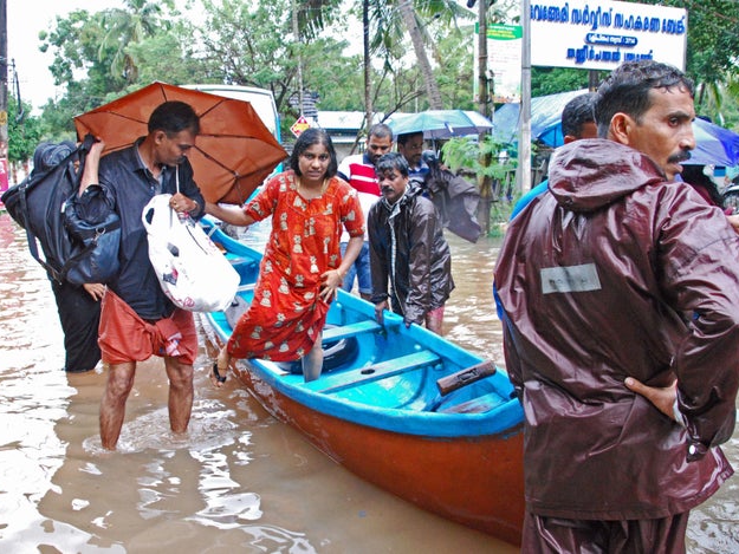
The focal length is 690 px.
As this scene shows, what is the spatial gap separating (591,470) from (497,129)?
14496mm

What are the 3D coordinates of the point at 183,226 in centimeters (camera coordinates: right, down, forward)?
(-94, -26, 348)

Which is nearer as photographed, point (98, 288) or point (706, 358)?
point (706, 358)

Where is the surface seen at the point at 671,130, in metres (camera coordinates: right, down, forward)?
(0.68, -0.33, 1.58)

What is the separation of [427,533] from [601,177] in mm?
2080

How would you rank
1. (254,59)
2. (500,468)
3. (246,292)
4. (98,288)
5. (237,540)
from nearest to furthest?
1. (500,468)
2. (237,540)
3. (98,288)
4. (246,292)
5. (254,59)

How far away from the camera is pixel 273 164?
421cm

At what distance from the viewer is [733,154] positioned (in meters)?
9.92

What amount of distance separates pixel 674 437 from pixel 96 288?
406 cm

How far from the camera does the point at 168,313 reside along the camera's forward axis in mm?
3615

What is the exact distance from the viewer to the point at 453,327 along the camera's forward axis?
22.4 feet

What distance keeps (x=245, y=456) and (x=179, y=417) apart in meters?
0.45

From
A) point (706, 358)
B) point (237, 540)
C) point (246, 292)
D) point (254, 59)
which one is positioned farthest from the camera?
point (254, 59)

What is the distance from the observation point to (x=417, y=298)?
4.30 m

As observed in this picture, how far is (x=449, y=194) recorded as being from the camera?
17.0ft

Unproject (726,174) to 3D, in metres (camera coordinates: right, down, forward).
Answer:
(8.46, -2.44, 16.56)

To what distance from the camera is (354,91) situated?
23.7 meters

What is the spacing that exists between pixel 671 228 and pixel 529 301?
0.37 meters

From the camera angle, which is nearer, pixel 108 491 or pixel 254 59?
pixel 108 491

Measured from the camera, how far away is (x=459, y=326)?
22.5 feet

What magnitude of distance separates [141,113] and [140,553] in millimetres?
2133

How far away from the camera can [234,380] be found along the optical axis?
206 inches
